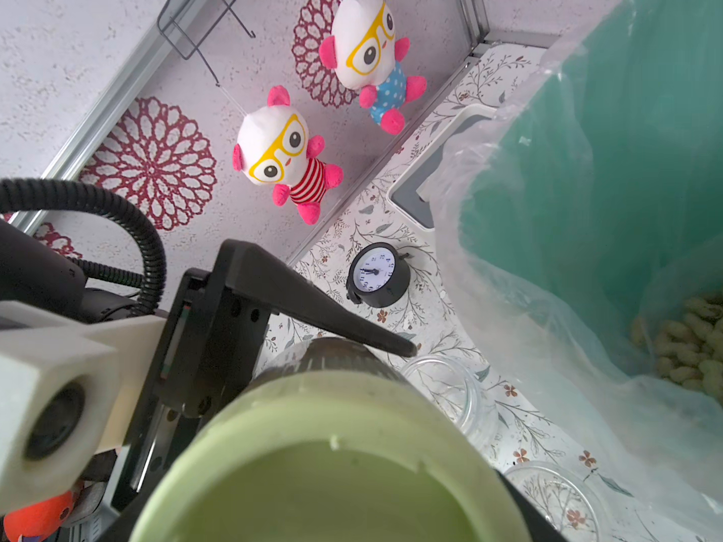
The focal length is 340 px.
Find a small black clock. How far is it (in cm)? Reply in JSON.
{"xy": [380, 273], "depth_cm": 50.4}
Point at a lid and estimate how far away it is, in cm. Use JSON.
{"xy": [562, 498], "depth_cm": 31.3}
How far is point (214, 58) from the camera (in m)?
0.514
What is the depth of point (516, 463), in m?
0.344
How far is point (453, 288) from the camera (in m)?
0.168
